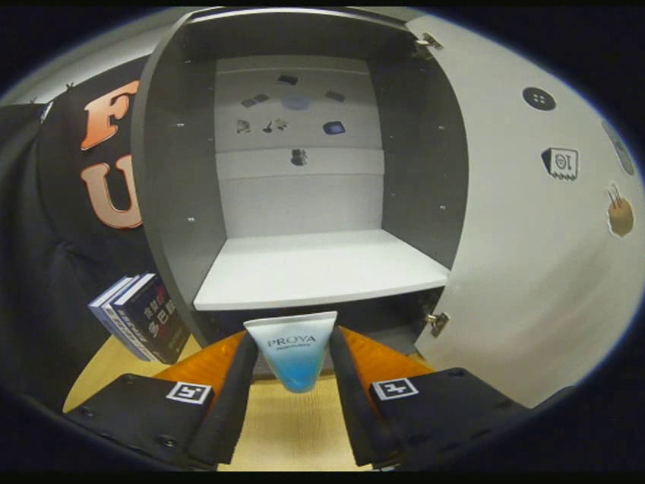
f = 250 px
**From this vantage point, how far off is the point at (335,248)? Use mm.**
503 mm

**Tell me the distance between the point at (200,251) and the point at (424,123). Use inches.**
18.1 in

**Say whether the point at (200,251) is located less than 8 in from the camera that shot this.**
No

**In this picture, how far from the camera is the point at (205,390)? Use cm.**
7.1 cm

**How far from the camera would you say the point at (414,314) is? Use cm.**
51.5 cm

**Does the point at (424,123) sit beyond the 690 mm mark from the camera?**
No

